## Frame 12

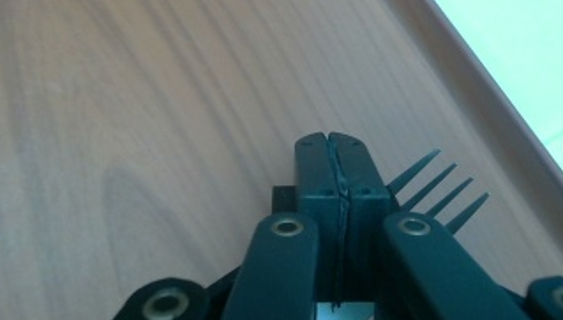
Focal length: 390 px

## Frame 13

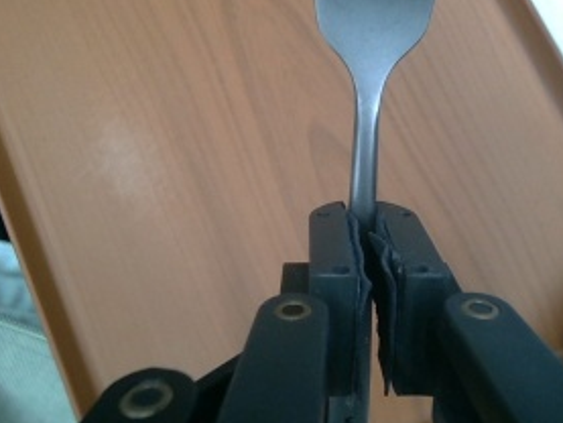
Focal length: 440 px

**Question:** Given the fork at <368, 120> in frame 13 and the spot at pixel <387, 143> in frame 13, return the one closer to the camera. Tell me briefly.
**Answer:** the fork at <368, 120> in frame 13

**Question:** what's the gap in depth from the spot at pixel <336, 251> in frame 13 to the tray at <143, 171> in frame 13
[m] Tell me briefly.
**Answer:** 0.139 metres behind.

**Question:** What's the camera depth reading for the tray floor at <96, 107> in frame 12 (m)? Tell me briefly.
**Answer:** About 0.126 metres.

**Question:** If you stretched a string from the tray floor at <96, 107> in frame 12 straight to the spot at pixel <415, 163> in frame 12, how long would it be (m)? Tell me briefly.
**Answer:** Estimated: 0.105 metres.

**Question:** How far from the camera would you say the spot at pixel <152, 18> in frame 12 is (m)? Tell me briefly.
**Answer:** Approximately 0.135 metres.

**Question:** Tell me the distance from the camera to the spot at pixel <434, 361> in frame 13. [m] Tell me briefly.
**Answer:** Somewhere near 0.075 metres.

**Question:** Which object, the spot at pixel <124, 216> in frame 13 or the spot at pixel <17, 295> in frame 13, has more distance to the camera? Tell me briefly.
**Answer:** Looks like the spot at pixel <17, 295> in frame 13.

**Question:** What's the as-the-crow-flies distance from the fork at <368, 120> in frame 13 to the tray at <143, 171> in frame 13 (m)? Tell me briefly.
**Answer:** roughly 0.153 metres

